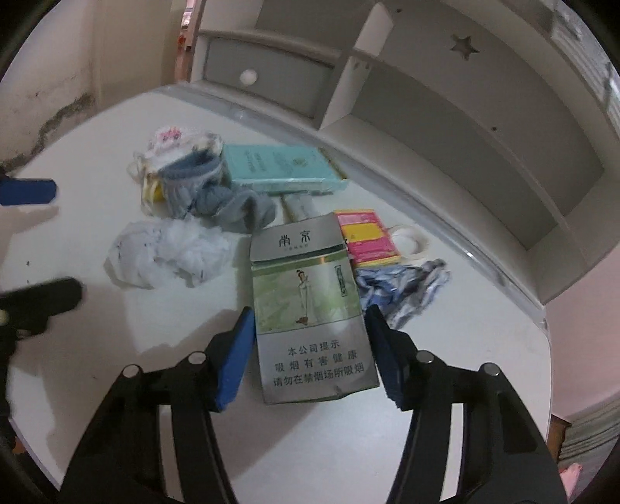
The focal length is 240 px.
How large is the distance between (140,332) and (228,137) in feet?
0.67

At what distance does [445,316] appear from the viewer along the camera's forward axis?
0.17m

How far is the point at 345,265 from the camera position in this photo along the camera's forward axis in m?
0.12

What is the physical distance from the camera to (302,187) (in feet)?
0.61

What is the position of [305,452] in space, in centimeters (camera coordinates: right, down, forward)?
(-0.3, 10.3, 9.2)

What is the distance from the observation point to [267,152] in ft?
0.61

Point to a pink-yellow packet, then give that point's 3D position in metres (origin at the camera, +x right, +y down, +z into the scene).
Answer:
(366, 236), at (0.040, -0.013, 0.167)

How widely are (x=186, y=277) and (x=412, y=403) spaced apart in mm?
130

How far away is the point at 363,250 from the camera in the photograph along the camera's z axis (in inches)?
6.26

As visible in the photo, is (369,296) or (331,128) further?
(331,128)

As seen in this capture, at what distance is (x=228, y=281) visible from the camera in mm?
135

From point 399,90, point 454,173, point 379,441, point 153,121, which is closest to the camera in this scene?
point 379,441

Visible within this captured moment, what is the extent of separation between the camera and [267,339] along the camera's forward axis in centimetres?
10.8

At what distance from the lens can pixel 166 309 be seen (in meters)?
0.11

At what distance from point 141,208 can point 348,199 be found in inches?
7.00

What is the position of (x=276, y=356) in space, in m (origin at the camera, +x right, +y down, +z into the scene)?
(-0.017, 0.048, 0.104)

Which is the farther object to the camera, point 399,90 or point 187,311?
point 399,90

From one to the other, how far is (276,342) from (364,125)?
371 mm
